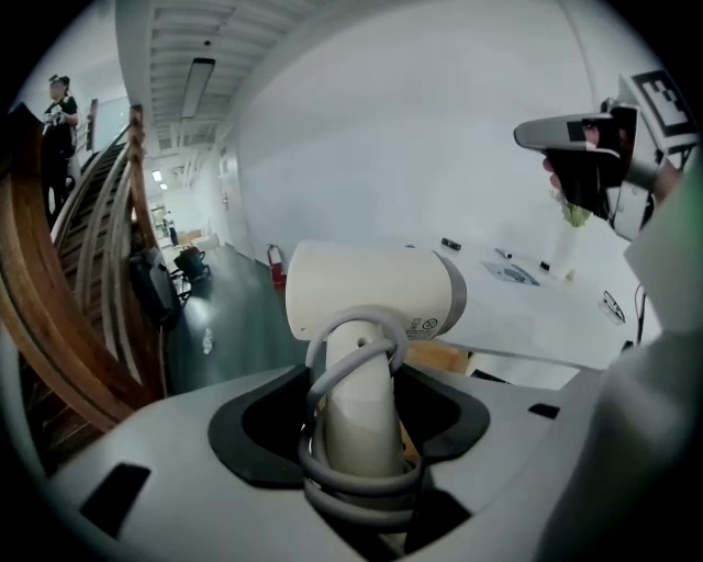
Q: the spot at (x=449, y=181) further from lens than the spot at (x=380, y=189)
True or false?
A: false
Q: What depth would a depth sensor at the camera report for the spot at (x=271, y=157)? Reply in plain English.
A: About 47.8 in.
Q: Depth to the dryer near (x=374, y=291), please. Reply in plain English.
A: It's 4.1 in away.
